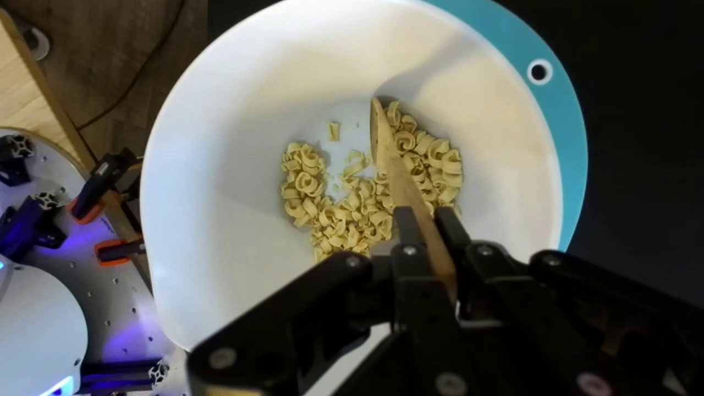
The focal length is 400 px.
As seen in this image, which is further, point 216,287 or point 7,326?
point 7,326

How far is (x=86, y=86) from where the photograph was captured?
4.280 ft

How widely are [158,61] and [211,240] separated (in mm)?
1195

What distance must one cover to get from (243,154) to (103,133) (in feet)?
4.192

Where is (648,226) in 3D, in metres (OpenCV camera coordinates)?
(0.280, 0.026, 0.385)

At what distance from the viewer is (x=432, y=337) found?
0.268 feet

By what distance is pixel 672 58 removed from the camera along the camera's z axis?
1.164 ft

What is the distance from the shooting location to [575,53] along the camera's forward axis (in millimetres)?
368

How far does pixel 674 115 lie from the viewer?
0.363 meters

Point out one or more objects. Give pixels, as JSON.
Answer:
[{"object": "white bowl", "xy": [230, 192]}, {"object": "wooden spoon", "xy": [404, 179]}]

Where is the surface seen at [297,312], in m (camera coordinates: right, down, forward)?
(-0.014, 0.027, 0.098)

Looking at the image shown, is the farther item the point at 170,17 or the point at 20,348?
the point at 170,17

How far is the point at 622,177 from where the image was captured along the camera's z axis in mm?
381

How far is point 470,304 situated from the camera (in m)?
0.124

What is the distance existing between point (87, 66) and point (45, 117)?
1.032 metres

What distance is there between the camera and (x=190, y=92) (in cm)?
22.7

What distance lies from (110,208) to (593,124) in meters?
0.521

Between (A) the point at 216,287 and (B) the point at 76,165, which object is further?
(B) the point at 76,165
